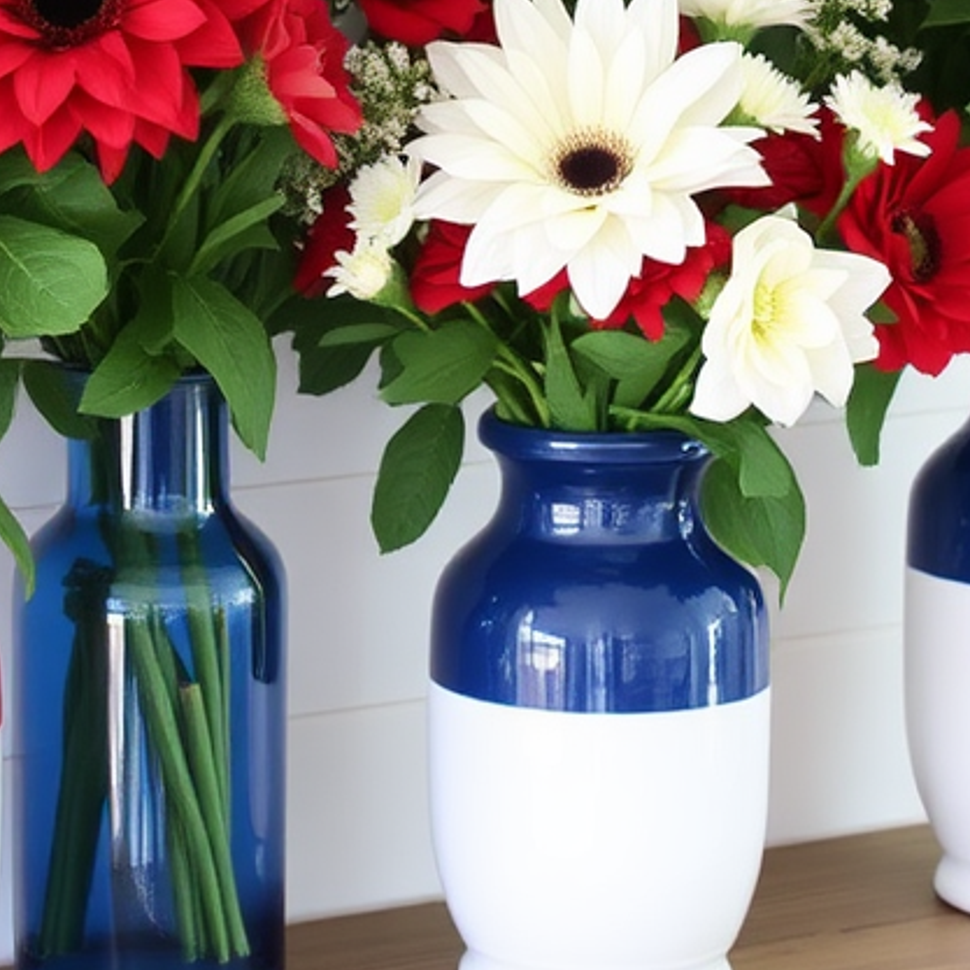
Q: the depth at the blue glass bottle vase at pixel (147,750)? Answer in a sentence.
A: The blue glass bottle vase at pixel (147,750) lies at roughly 5.4 ft from the camera.
Q: How far is it from the blue glass bottle vase at pixel (147,750) over to the navy blue and white vase at pixel (596,733)? Answer in a sentence.
A: Going straight from the blue glass bottle vase at pixel (147,750) to the navy blue and white vase at pixel (596,733) covers 0.5 ft.
Q: Work out how far the white flower at pixel (580,140) is from the spot at (184,270). Answer in a sentence.
A: Measured point to point, the white flower at pixel (580,140) and the spot at (184,270) are 0.4 ft apart.
